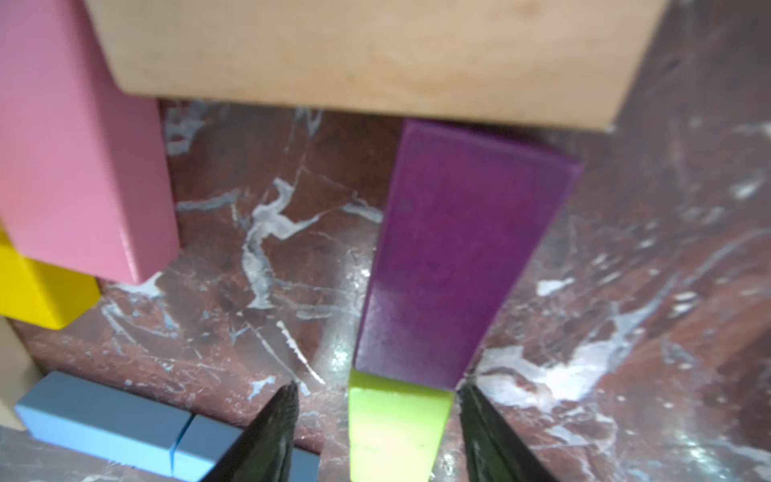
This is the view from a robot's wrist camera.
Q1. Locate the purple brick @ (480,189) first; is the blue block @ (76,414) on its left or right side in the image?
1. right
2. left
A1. 2.

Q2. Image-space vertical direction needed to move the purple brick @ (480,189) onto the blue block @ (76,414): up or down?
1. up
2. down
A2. 2.

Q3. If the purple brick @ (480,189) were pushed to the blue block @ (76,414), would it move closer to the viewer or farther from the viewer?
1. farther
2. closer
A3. 1.

